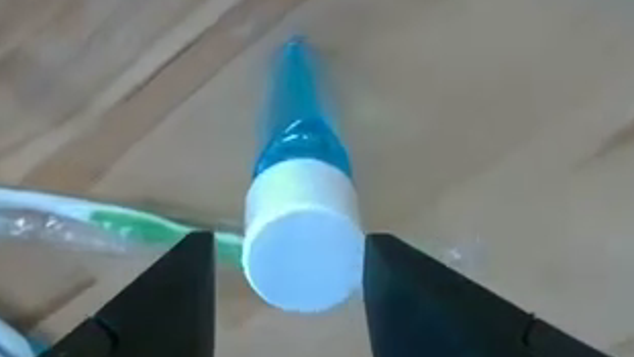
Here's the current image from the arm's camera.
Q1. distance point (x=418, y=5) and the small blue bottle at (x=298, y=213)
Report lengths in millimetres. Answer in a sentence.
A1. distance from point (x=418, y=5) to the small blue bottle at (x=298, y=213) is roughly 111 millimetres

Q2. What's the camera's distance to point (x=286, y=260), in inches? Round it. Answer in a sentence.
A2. Point (x=286, y=260) sits 4 inches from the camera.

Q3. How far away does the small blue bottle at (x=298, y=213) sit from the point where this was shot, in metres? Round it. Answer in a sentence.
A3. The depth of the small blue bottle at (x=298, y=213) is 0.11 metres.

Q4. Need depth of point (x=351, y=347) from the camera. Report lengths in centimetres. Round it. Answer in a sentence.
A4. From the viewpoint of this photo, point (x=351, y=347) is 25 centimetres away.

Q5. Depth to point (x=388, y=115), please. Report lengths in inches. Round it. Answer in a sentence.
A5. The range from the camera to point (x=388, y=115) is 8 inches.

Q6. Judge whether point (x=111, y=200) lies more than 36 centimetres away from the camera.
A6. no

